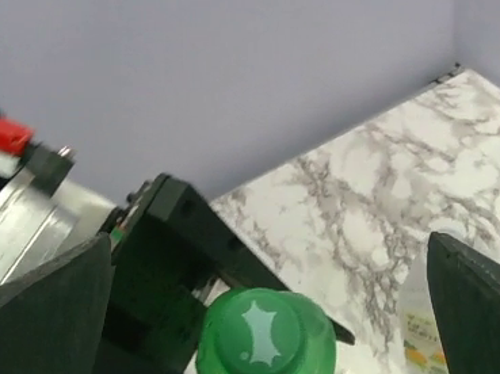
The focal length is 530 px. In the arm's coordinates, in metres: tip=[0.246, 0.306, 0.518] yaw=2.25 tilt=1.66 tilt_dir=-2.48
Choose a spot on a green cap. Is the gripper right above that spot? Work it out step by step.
Green cap: at (264, 357)
Where the gripper would land: (291, 310)
Error right in the image ≈ -0.009 m
Error up in the image ≈ -0.013 m
Image right, in the arm's axes = (cos(yaw), sin(yaw)) = (cos(2.25), sin(2.25)) = (-0.628, 0.778)
Image up, in the arm's axes = (-sin(yaw), cos(yaw)) = (-0.778, -0.628)
Move = error right × image right + error up × image up = -0.009 × (-0.628, 0.778) + (-0.013) × (-0.778, -0.628) = (0.016, 0.001) m
Goal = tip + move = (0.246, 0.306) + (0.016, 0.001) = (0.262, 0.307) m
Length of the move = √(0.016² + 0.001²) = 0.016 m
Lined up (within 0.02 m)? 0.016 < 0.02, so yes
